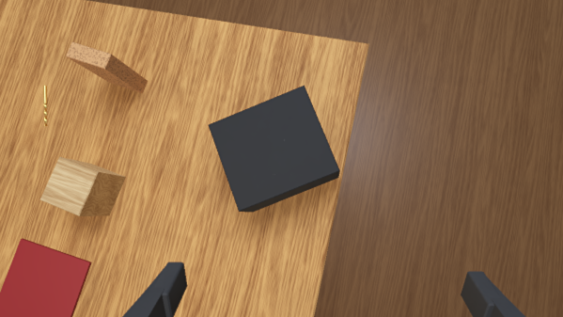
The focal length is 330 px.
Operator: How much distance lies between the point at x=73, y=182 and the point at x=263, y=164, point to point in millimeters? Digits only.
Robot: 218
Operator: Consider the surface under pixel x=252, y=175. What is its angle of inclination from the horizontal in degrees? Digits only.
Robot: 0
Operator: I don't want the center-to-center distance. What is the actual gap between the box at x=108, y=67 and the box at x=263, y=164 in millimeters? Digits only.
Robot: 130
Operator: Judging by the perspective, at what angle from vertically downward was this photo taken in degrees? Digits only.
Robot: 13
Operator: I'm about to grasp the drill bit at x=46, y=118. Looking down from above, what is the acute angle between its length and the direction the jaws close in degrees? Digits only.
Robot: 80
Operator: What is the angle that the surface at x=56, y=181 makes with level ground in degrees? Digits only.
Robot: 0
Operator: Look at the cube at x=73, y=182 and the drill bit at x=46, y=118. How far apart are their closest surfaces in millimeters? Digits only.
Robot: 85
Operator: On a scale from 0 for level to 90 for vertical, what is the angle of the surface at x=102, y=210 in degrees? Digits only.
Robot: 90
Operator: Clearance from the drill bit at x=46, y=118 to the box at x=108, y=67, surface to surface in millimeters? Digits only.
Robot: 88
